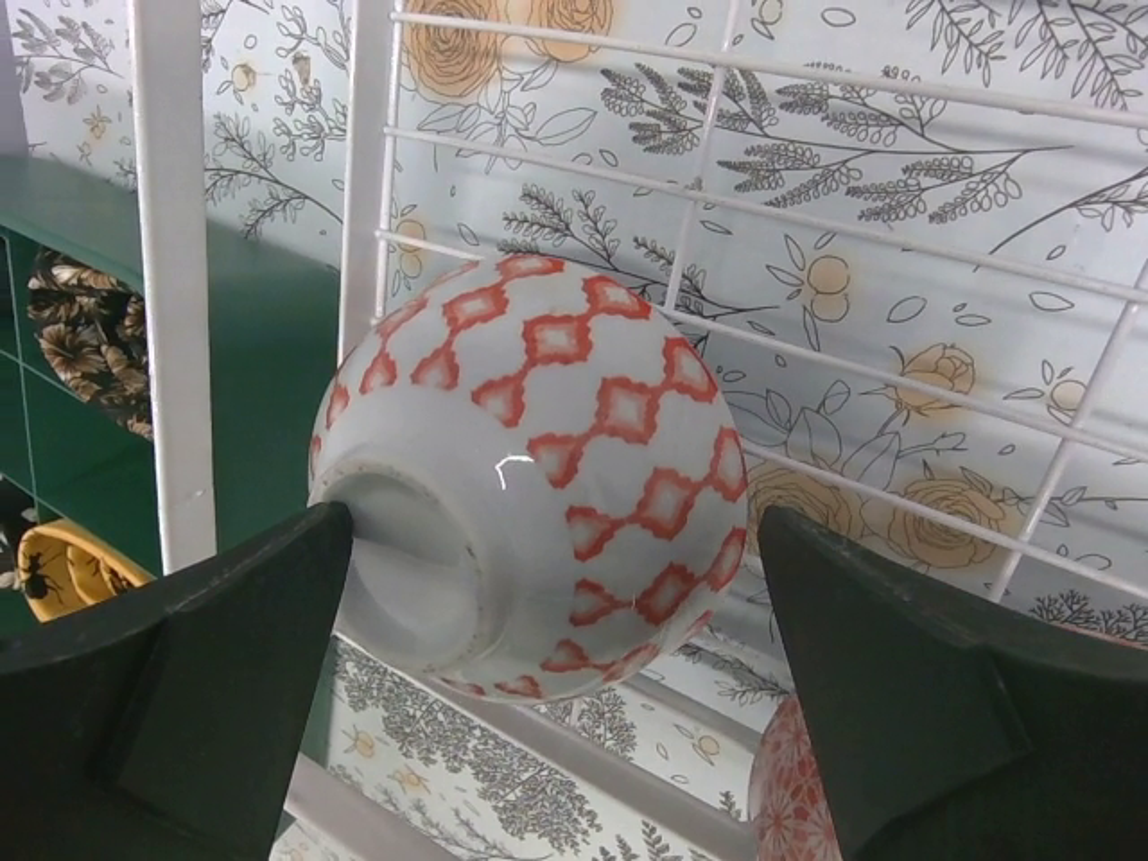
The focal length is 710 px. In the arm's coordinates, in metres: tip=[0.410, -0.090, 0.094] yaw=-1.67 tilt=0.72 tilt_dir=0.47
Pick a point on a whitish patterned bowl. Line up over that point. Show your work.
Whitish patterned bowl: pixel (528, 443)
Spot straight below the gripper: (553, 522)
Gap right in the image ≈ 0.003 m
Gap up in the image ≈ 0.022 m
Image right, in the arm's axes = (cos(yaw), sin(yaw)) = (cos(-1.67), sin(-1.67)) = (-0.099, -0.995)
Image up, in the arm's axes = (-sin(yaw), cos(yaw)) = (0.995, -0.099)
Move = gap right * image right + gap up * image up = 0.003 * (-0.099, -0.995) + 0.022 * (0.995, -0.099) = (0.022, -0.005) m
New position = tip + move = (0.410, -0.090) + (0.022, -0.005) = (0.432, -0.095) m
Distance to move = sqrt(0.022^2 + (-0.005)^2) = 0.023 m
Lined up before the move (within 0.02 m)? 0.023 >= 0.02, so no
